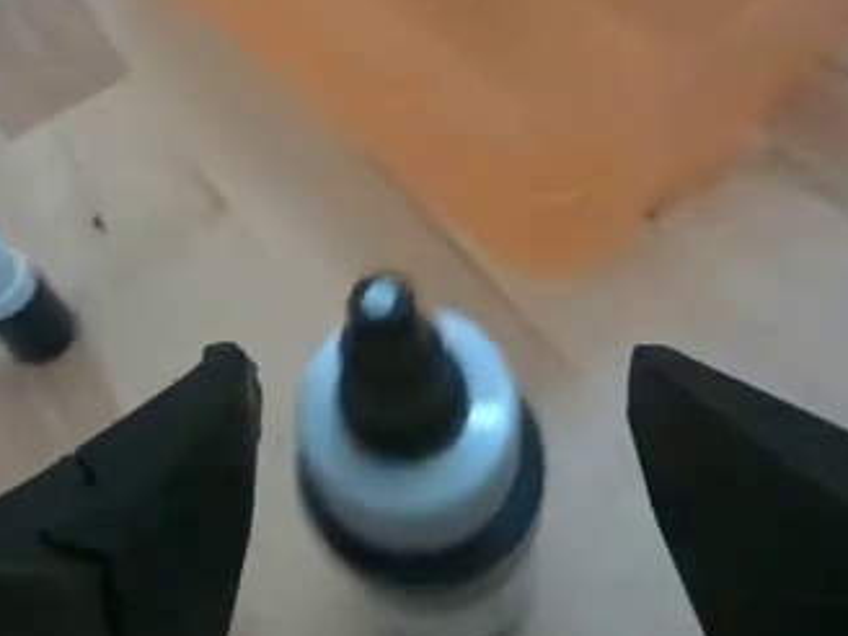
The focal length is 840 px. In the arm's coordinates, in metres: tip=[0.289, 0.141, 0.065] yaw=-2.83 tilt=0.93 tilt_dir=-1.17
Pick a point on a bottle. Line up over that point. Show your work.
Bottle: at (412, 456)
Where the gripper would land: (448, 376)
Offset right in the picture ~ -0.004 m
Offset up in the picture ~ -0.015 m
Picture right, in the arm's axes = (cos(yaw), sin(yaw)) = (cos(-2.83), sin(-2.83)) = (-0.952, -0.307)
Picture up, in the arm's axes = (-sin(yaw), cos(yaw)) = (0.307, -0.952)
Move = offset right * picture right + offset up * picture up = -0.004 * (-0.952, -0.307) + (-0.015) * (0.307, -0.952) = (-0.001, 0.016) m
New position = tip + move = (0.289, 0.141) + (-0.001, 0.016) = (0.288, 0.157) m
Distance to move = sqrt((-0.001)**2 + 0.016**2) = 0.016 m
Lined up already (within 0.02 m)? 0.016 < 0.02, so yes
